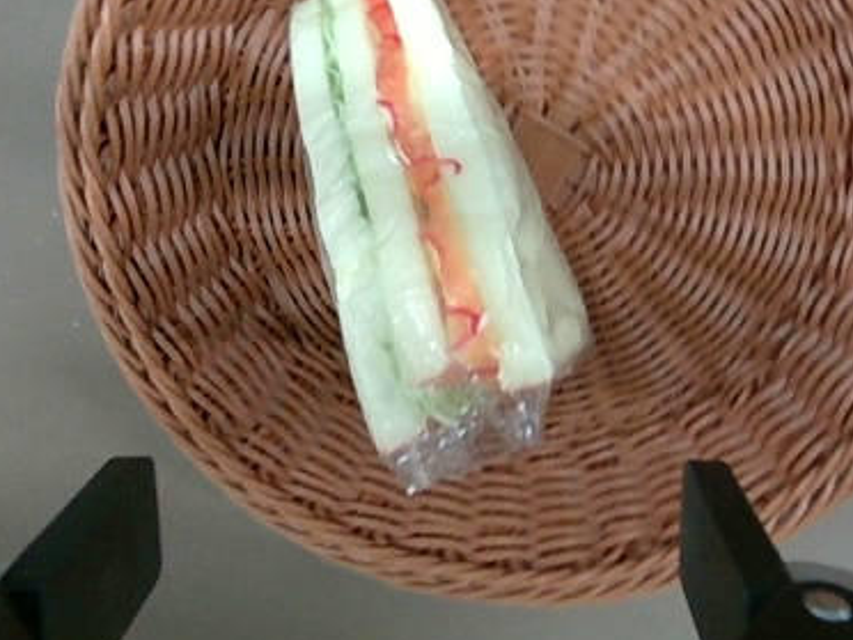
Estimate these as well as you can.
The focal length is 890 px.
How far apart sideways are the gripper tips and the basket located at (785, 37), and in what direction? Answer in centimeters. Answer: right: 11.1
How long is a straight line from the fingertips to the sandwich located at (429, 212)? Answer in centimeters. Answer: 7.6
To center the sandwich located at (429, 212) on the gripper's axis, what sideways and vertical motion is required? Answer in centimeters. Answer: left: 0.3, up: 3.6
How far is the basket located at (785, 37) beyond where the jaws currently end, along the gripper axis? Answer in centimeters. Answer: 14.8
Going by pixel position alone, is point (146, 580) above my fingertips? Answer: no
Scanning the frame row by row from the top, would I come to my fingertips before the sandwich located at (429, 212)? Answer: no
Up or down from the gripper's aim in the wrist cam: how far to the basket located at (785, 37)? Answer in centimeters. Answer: up: 7.9
